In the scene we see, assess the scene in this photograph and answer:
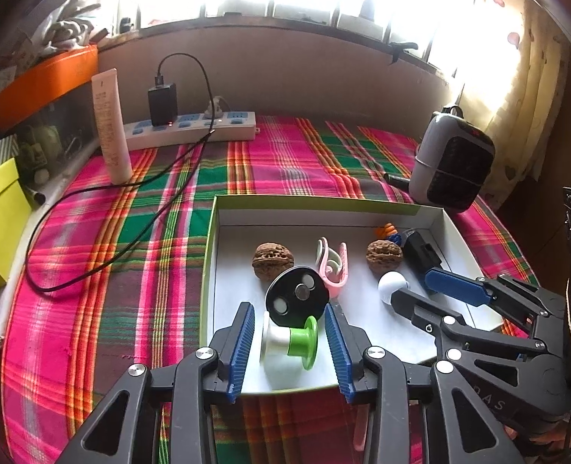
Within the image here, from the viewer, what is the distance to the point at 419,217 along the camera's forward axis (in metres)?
0.228

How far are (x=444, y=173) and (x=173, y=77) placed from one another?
50.8 centimetres

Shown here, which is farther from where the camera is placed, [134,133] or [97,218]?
[134,133]

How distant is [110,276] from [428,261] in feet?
0.924

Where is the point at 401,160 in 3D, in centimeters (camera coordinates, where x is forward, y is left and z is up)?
(38.1, -21.4, 13.7)

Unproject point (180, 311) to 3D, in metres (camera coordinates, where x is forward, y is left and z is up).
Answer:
(0.149, 0.076, -0.056)

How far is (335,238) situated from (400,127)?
1.695 feet

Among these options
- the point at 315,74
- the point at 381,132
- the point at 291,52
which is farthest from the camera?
the point at 381,132

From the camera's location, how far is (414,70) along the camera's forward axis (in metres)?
0.428

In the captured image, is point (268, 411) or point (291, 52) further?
point (291, 52)

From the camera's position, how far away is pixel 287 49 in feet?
1.235

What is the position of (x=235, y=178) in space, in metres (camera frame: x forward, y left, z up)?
(0.259, 0.057, 0.062)

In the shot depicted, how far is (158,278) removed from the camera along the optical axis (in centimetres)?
16.5

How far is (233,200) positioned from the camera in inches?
7.42

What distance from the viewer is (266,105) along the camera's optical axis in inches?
18.09

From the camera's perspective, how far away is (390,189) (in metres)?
0.288

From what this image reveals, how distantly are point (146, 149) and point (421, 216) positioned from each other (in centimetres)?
39.1

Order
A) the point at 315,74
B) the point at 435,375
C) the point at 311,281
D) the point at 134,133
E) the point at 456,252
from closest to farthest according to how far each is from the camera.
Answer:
the point at 435,375, the point at 311,281, the point at 456,252, the point at 134,133, the point at 315,74

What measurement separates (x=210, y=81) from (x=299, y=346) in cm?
49.7

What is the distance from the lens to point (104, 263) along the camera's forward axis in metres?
0.155

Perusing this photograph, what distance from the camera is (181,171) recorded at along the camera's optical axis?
268 mm

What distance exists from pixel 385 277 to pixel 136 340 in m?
0.192

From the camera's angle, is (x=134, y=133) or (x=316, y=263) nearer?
(x=316, y=263)
